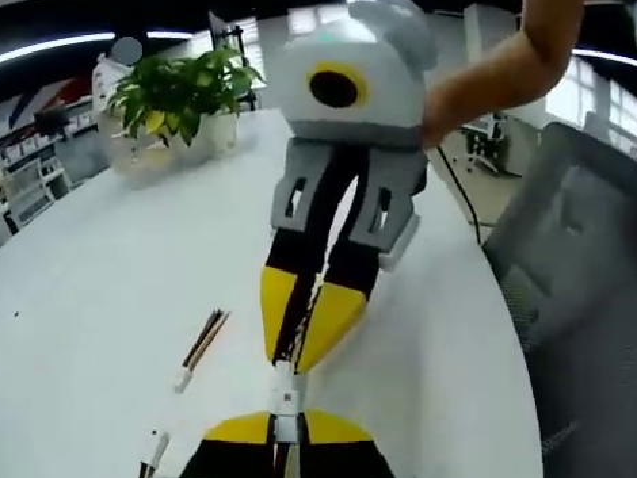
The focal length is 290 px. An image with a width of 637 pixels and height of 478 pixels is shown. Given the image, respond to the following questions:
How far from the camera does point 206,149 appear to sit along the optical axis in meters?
0.66

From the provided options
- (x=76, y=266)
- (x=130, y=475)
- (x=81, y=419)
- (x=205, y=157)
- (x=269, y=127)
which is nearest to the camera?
(x=130, y=475)

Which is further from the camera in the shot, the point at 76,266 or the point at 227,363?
the point at 76,266

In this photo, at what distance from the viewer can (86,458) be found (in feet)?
0.33

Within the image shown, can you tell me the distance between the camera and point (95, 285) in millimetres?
274

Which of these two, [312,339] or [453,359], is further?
[453,359]

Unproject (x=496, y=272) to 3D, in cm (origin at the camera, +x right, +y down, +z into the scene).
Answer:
(20.9, 3.1, 28.6)

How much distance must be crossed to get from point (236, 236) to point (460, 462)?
1.052 ft

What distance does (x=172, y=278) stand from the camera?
275 millimetres

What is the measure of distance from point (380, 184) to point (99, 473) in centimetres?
25.4

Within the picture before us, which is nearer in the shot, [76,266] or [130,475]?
[130,475]

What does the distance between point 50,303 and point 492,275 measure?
1.739 feet

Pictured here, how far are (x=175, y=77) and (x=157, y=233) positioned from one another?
415mm

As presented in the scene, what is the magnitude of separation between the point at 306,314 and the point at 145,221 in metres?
0.39

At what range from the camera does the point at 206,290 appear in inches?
10.07

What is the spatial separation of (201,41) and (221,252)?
551.2 centimetres

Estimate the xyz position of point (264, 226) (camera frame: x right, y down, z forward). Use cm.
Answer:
(-6.7, -1.6, 35.5)

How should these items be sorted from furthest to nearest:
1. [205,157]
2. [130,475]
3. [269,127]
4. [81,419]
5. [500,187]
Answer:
[500,187] → [269,127] → [205,157] → [81,419] → [130,475]

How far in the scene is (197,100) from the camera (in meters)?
0.59

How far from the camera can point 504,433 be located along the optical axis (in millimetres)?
121

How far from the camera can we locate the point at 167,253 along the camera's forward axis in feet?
1.05

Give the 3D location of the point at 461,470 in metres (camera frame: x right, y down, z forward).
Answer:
(0.088, 0.126, 0.108)

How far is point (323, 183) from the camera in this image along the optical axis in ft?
0.53
